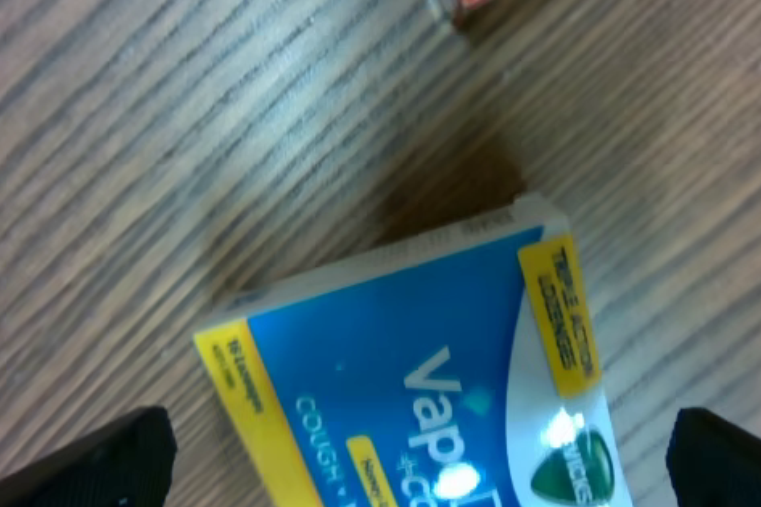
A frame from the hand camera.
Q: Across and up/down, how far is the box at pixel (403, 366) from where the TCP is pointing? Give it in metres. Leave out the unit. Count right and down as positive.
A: [-0.002, -0.003]
